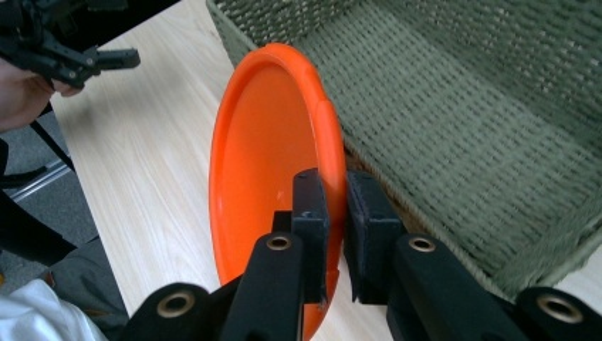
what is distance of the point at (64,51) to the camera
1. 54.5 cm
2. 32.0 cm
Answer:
2.
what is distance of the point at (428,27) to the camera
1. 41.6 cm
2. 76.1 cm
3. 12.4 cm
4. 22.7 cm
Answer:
1.
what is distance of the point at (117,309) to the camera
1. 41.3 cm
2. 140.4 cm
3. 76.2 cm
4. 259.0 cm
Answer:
1.
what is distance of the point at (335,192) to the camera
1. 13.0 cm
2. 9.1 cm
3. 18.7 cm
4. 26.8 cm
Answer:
2.
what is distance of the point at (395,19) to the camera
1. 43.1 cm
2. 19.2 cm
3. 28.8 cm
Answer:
1.
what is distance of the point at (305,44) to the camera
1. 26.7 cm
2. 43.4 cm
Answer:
2.
